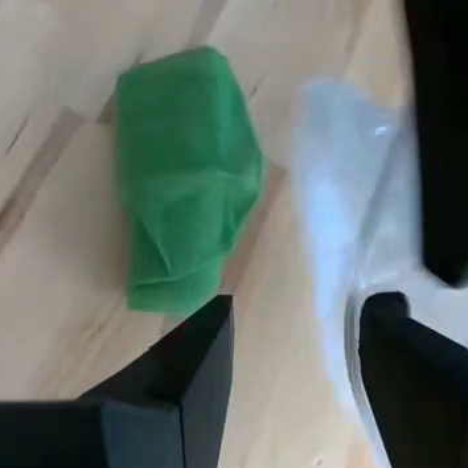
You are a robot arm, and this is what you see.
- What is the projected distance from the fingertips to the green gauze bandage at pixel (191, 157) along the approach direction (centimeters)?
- 8.6 cm
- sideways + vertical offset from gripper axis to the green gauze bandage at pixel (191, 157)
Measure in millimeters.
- left by 38 mm, up by 24 mm
